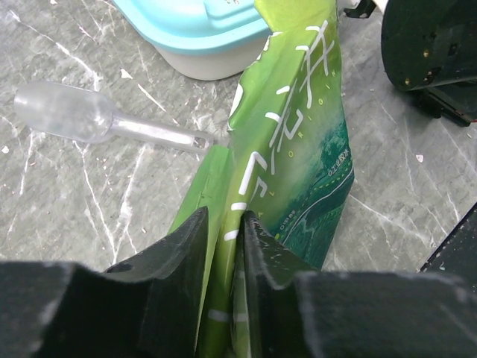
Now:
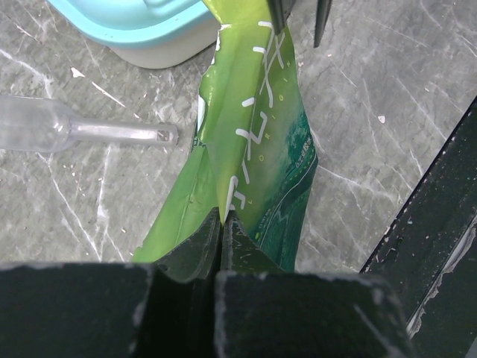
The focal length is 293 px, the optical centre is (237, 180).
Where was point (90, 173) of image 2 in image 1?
[121, 169]
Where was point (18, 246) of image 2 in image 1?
[38, 229]
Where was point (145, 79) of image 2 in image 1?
[189, 88]
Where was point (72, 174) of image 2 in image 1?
[104, 167]
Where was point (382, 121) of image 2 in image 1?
[420, 161]
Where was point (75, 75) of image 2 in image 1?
[123, 76]
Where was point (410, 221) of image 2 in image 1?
[442, 267]
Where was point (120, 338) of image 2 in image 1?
on the gripper
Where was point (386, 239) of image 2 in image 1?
hidden
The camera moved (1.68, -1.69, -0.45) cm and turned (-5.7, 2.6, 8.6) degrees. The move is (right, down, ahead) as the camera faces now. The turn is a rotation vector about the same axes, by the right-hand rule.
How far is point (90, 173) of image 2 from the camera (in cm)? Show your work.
Same point in image 1: (121, 169)
Lens distortion: small
Corrected for the turn = (121, 169) rotated by (5.7, -2.6, -8.6) degrees = (102, 158)
Disparity in y = 158 - 173 = -15 px
Pixels from centre = 158 - 180 = -22 px
Depth = (focal length × move down - pixels from centre × move ahead) / disparity = (293 × (-1.69) - (-22) × (-0.45)) / (-15) = (-495.17 - 9.9) / (-15) = -505.07 / (-15) = 33.7 cm
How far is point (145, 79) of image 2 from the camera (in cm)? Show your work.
Same point in image 1: (189, 88)
Lens distortion: small
Corrected for the turn = (189, 88) rotated by (5.7, -2.6, -8.6) degrees = (157, 64)
Disparity in y = 64 - 79 = -15 px
Pixels from centre = 64 - 180 = -116 px
Depth = (focal length × move down - pixels from centre × move ahead) / disparity = (293 × (-1.69) - (-116) × (-0.45)) / (-15) = (-495.17 - 52.2) / (-15) = -547.37 / (-15) = 36.5 cm
